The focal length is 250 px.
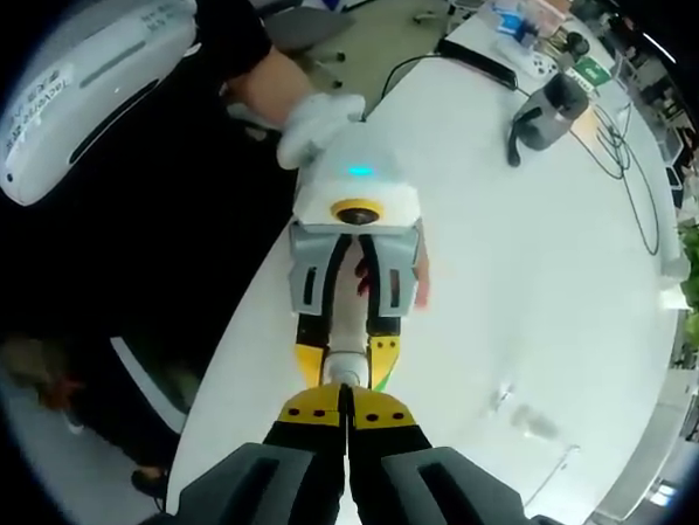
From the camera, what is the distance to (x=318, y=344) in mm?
161

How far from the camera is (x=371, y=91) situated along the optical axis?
1210 millimetres

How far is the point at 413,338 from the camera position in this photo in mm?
235

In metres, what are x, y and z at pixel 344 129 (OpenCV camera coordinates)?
(-0.003, -0.069, 0.115)

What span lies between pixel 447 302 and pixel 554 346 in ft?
0.616

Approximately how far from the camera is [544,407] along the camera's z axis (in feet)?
0.721

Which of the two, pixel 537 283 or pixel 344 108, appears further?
pixel 537 283

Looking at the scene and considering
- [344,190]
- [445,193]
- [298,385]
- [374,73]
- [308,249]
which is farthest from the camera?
[374,73]

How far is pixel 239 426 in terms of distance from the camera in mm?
210

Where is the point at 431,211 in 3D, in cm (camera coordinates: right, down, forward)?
(8.9, -5.6, 25.5)

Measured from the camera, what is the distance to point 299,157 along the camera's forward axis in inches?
4.93

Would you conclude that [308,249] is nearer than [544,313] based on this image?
Yes

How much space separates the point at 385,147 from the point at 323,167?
3.3cm

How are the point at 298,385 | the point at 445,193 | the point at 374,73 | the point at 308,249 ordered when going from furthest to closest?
the point at 374,73, the point at 445,193, the point at 298,385, the point at 308,249

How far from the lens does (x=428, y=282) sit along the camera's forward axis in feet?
0.792

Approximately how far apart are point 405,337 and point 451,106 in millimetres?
311

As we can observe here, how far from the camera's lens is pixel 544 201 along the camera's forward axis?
0.861ft

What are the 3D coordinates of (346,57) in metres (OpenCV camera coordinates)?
(-0.030, -1.393, 1.261)

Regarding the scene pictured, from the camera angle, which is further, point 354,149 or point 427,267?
point 427,267

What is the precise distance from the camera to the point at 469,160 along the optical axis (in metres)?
0.266

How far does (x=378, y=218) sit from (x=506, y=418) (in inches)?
11.80

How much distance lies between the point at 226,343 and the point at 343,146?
0.712 feet

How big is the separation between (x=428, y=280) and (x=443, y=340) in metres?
0.066
